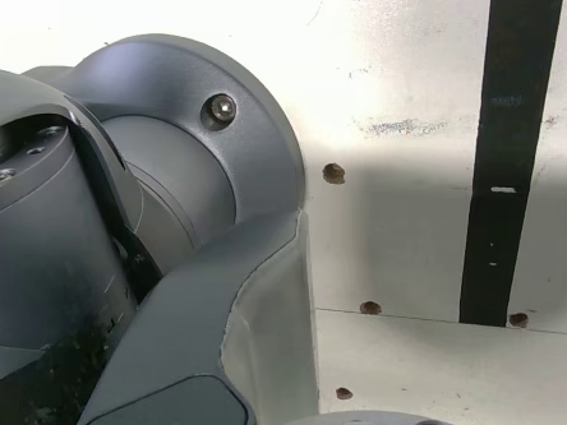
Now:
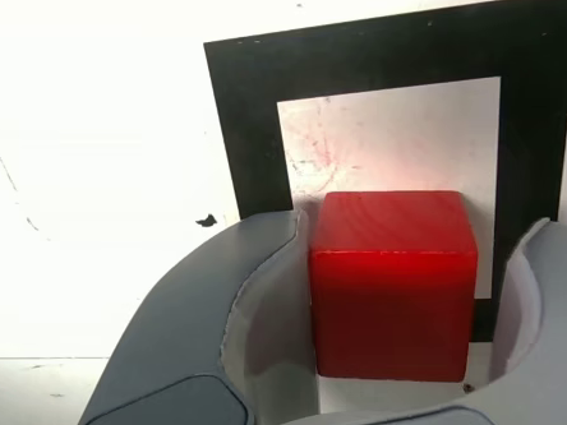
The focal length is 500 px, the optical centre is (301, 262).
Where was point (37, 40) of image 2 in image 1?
out of view
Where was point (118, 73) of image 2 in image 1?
out of view
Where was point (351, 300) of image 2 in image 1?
out of view
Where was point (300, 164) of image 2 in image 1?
out of view
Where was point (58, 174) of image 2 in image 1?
out of view
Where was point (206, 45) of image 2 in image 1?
out of view
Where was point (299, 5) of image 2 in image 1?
out of view
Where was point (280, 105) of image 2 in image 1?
out of view
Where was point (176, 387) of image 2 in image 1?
on the gripper
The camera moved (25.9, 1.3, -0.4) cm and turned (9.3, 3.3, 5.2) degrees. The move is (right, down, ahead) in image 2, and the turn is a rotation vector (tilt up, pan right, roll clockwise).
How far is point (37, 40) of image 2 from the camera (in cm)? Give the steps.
In image 1: out of view, so can't triangulate
Depth ≈ 14.4 cm
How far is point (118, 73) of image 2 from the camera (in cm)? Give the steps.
In image 1: out of view, so can't triangulate
Depth ≈ 14.5 cm
